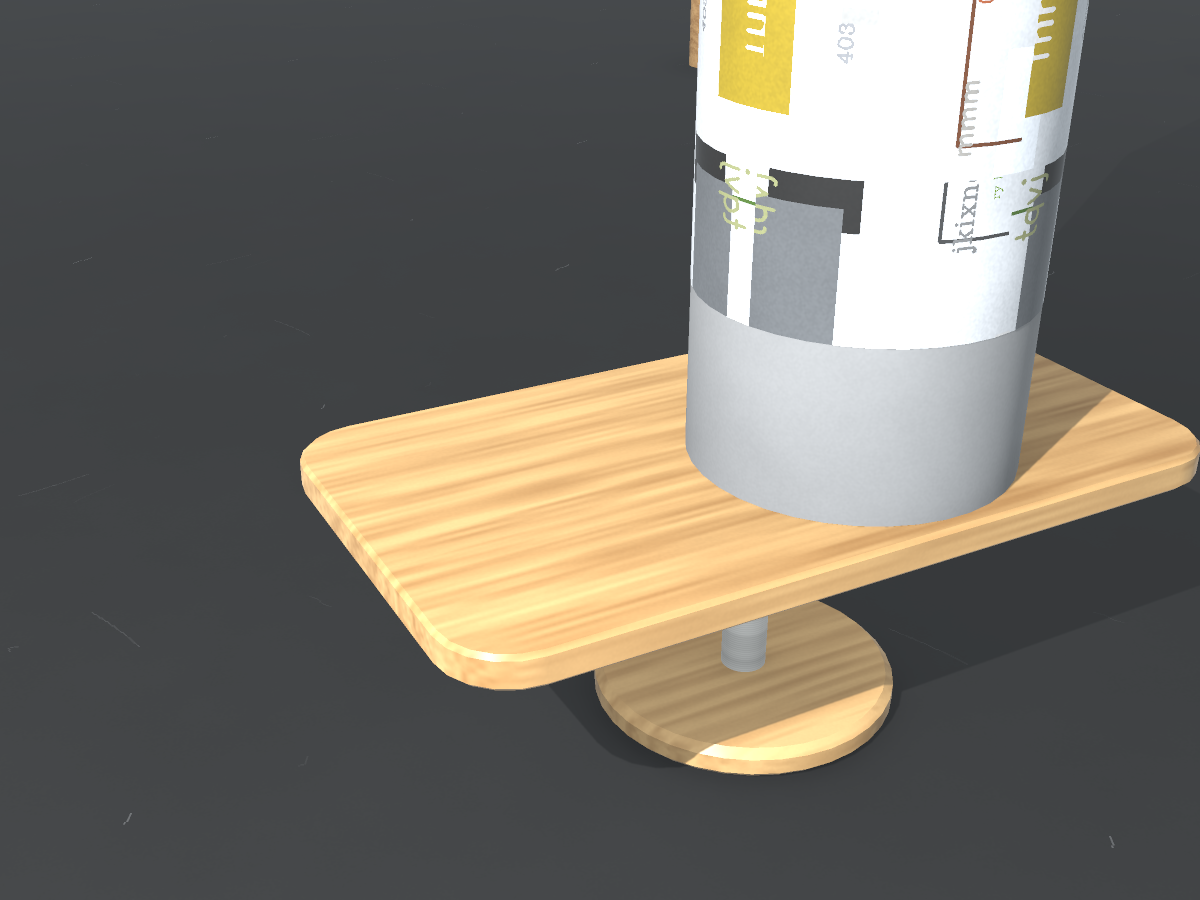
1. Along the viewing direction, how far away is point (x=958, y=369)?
289 millimetres
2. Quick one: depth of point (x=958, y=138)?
266 millimetres
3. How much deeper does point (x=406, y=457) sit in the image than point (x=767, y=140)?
53 millimetres
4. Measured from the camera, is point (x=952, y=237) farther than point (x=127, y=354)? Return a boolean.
False
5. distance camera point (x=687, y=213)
722 millimetres
